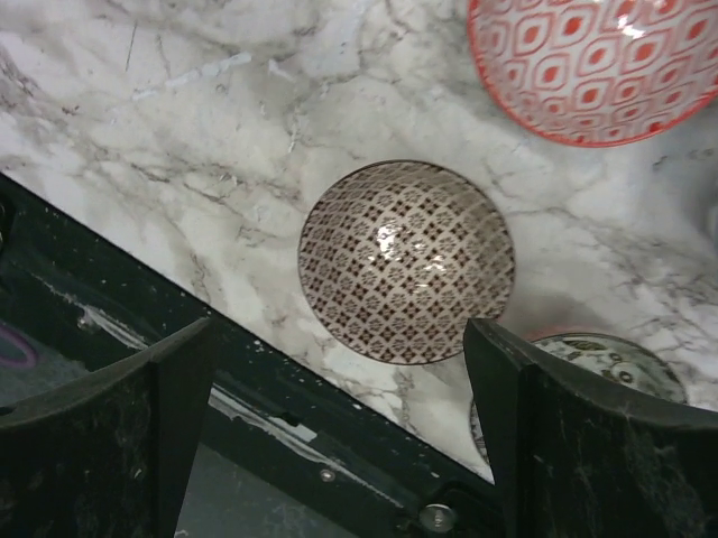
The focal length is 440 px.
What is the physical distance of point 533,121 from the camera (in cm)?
20.5

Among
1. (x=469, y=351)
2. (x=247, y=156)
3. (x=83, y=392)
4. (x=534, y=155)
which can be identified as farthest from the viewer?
(x=247, y=156)

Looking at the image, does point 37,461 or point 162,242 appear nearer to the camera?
point 37,461

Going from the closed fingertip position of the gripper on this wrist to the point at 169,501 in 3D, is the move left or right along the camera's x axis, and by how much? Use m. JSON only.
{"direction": "left", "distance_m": 0.041}

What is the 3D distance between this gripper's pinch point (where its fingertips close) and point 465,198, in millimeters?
98

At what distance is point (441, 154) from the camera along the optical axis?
0.883 ft

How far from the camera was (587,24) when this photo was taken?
224 millimetres

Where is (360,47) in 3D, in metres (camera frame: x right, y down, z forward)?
(0.000, -0.131, 0.257)

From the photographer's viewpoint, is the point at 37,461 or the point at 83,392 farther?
the point at 83,392

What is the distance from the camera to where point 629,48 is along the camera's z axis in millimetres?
221

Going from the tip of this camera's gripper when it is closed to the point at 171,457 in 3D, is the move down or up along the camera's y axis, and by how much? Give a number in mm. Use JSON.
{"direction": "down", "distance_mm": 28}

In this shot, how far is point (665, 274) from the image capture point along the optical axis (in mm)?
268

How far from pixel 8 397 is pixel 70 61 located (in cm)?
32.3

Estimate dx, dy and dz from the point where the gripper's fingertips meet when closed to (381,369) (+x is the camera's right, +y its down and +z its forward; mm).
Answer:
(22, 55, 181)

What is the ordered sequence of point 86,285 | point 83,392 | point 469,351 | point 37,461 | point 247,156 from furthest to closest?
point 86,285
point 247,156
point 469,351
point 83,392
point 37,461

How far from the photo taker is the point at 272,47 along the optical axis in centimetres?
26.6

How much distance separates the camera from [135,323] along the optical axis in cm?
36.0

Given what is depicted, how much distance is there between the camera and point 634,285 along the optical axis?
27.4cm

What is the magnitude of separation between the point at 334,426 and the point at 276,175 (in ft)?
0.669

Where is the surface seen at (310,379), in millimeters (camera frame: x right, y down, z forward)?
(-40, 85, 348)

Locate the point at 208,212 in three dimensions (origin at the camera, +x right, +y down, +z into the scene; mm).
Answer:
(-108, -42, 313)

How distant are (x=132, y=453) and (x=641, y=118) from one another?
23.5 centimetres

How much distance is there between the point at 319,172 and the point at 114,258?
0.182m

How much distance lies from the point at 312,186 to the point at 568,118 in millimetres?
155

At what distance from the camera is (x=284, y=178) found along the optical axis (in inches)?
11.55

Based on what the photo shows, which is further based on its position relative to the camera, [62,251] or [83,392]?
[62,251]

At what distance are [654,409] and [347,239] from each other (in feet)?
0.545
